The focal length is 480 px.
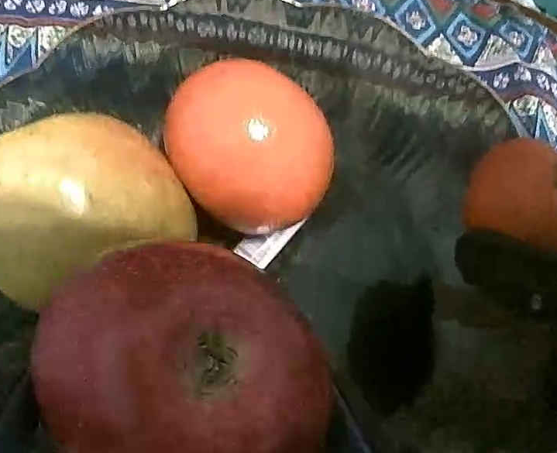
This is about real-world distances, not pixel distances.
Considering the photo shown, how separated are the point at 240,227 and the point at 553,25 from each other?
499 millimetres

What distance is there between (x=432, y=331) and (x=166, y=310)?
13.7 cm

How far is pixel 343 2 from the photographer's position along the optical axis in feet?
0.85

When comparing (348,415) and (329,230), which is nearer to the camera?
(348,415)

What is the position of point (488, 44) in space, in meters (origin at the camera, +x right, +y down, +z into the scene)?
(0.135, -0.111, 0.260)

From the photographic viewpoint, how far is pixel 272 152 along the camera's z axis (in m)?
0.15

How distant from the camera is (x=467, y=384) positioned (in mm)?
177

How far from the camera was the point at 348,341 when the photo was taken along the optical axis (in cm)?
18.6

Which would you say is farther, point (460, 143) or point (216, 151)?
point (460, 143)

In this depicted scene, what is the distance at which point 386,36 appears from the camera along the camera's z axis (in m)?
0.20

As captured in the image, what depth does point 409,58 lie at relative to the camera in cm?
19.9

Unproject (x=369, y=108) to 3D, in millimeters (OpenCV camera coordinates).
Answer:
(43, -53, 211)

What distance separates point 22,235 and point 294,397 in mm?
93

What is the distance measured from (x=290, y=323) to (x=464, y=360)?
0.12 metres

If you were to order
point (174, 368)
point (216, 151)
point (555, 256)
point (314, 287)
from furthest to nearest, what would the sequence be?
point (314, 287)
point (216, 151)
point (555, 256)
point (174, 368)

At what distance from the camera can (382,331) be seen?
190 mm

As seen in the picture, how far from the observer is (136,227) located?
142mm

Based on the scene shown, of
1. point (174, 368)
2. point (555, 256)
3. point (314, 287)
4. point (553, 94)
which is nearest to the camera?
point (174, 368)

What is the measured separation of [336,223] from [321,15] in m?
0.10

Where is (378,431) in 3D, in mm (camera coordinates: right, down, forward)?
(22, 41, 90)

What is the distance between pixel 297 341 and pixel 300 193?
76 mm

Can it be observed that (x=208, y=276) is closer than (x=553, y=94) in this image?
Yes

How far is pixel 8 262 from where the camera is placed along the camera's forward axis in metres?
0.13
